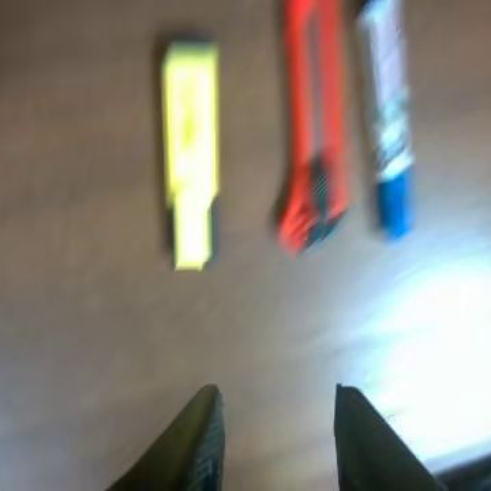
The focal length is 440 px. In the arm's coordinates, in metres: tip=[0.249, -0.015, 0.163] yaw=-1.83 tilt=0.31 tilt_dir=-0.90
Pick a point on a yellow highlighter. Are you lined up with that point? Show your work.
Yellow highlighter: pixel (190, 137)
Going straight down, the gripper lands at: (227, 250)
Offset right in the image ≈ -0.020 m
Offset up in the image ≈ 0.064 m
Image right, in the arm's axes = (cos(yaw), sin(yaw)) = (cos(-1.83), sin(-1.83)) = (-0.256, -0.967)
Image up, in the arm's axes = (-sin(yaw), cos(yaw)) = (0.967, -0.256)
Move = offset right * image right + offset up * image up = -0.020 * (-0.256, -0.967) + 0.064 * (0.967, -0.256) = (0.067, 0.003) m
Target = tip + move = (0.249, -0.015) + (0.067, 0.003) = (0.316, -0.012) m
Length of the move = sqrt(0.067^2 + 0.003^2) = 0.067 m
Lined up (within 0.02 m)? 0.067 >= 0.02, so no
